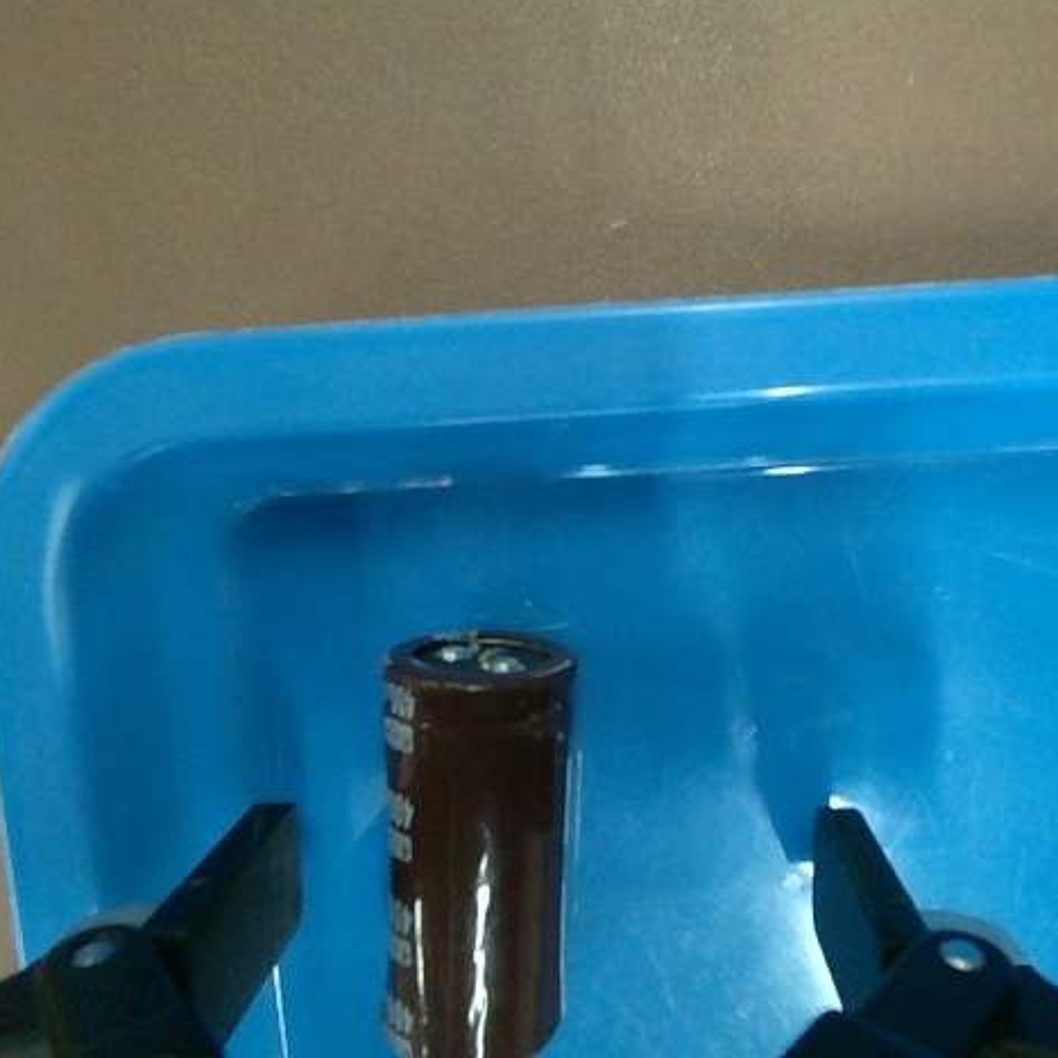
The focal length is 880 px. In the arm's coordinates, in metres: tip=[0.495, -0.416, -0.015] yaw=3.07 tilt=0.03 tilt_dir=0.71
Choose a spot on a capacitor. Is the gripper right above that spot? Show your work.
Capacitor: pixel (472, 843)
Where the gripper would land: (557, 856)
Gap right in the image ≈ -0.008 m
Gap up in the image ≈ 0.020 m
Image right, in the arm's axes = (cos(yaw), sin(yaw)) = (cos(3.07), sin(3.07)) = (-0.997, 0.072)
Image up, in the arm's axes = (-sin(yaw), cos(yaw)) = (-0.072, -0.997)
Move = gap right × image right + gap up × image up = -0.008 × (-0.997, 0.072) + 0.020 × (-0.072, -0.997) = (0.007, -0.021) m
Target = tip + move = (0.495, -0.416) + (0.007, -0.021) = (0.502, -0.437) m
Distance to move = √(0.007² + (-0.021)²) = 0.022 m
Lined up (within 0.02 m)? 0.022 ≥ 0.02, so no
